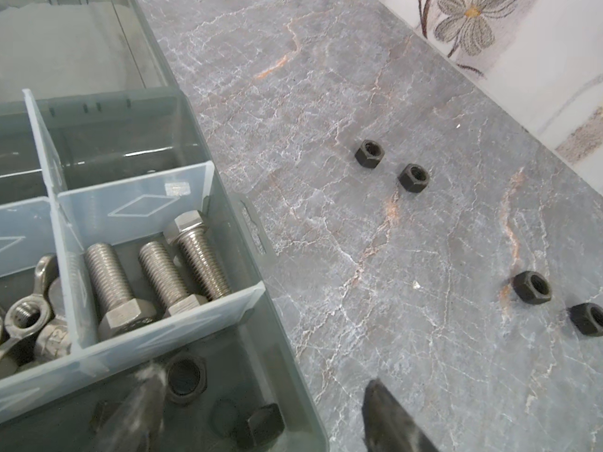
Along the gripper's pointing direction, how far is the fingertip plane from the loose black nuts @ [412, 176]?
About 19.4 cm.
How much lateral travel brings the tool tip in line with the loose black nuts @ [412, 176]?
13.3 cm right.
